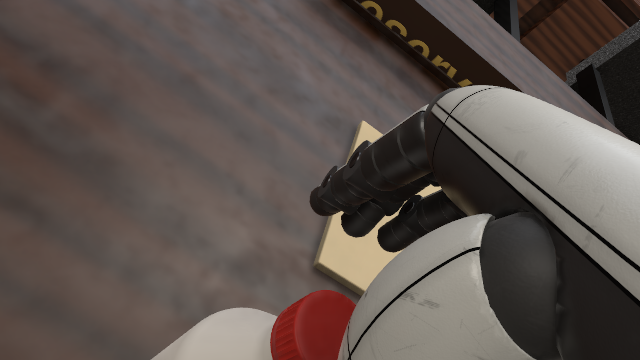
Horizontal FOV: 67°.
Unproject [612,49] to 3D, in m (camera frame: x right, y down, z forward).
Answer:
(1.250, -0.558, 2.051)

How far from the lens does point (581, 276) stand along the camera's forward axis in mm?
85

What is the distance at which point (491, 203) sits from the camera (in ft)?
0.378

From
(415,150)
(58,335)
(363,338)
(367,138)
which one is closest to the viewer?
(363,338)

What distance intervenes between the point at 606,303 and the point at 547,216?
2.2 centimetres

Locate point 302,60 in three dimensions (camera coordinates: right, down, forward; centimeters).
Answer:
(-2.4, -16.3, 65.6)

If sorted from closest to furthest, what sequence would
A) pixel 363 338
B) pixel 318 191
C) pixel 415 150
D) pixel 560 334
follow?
pixel 560 334, pixel 363 338, pixel 415 150, pixel 318 191

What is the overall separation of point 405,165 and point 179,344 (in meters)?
0.129

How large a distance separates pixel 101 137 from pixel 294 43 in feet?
1.060

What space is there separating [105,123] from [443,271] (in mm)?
409

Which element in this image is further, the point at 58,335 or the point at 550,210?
the point at 58,335

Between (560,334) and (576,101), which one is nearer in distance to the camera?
(560,334)

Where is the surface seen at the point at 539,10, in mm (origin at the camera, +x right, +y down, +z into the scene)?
(1181, -912, 2582)

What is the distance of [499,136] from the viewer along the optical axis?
0.122m

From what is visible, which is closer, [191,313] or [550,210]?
[550,210]

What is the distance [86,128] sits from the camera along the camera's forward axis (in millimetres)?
425

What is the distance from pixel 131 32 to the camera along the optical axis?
510mm

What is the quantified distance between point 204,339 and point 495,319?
0.145 metres

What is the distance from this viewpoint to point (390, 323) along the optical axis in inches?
4.22

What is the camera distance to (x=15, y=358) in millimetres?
314

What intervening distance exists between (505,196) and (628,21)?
298.5 cm

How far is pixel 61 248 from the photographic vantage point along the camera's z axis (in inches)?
14.31

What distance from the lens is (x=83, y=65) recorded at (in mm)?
456
